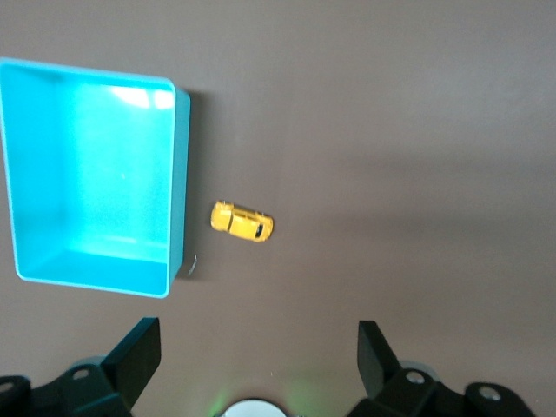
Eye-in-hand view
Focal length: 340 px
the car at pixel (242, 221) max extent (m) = 0.108
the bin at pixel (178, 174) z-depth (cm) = 50.7
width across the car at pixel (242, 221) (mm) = 52
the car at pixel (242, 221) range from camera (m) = 0.553
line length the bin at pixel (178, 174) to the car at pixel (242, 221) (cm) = 12.6
